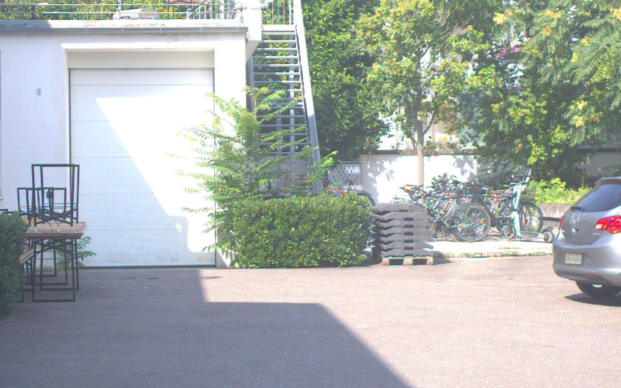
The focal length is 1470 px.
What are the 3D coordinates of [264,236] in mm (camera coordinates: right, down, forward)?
(-700, 647, 22511)

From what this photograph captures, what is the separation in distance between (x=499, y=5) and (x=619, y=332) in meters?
18.1

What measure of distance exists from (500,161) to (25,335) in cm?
2129

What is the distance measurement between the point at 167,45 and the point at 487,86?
8626mm

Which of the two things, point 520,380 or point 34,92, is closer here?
point 520,380

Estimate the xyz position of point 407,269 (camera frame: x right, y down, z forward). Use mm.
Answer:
(1497, 1165, 22878)

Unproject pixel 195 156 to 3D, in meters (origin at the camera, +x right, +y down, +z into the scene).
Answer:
(-1.95, -0.64, 25.09)

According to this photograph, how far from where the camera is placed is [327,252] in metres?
22.5

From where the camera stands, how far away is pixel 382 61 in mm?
36544

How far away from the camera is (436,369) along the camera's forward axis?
37.9ft

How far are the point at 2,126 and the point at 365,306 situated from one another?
32.8 feet

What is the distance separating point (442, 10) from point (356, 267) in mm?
9440

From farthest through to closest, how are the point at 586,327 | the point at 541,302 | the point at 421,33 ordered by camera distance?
the point at 421,33 → the point at 541,302 → the point at 586,327

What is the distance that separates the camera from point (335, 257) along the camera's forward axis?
890 inches

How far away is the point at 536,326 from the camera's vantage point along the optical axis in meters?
14.6

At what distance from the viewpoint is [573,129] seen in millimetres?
31970

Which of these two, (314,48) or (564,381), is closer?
(564,381)

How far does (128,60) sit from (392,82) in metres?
7.65

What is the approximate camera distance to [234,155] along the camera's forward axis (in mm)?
24014

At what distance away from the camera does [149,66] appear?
81.7 feet

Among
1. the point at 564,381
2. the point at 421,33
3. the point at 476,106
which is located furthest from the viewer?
the point at 476,106

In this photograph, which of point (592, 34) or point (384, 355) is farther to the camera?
point (592, 34)

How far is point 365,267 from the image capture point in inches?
899
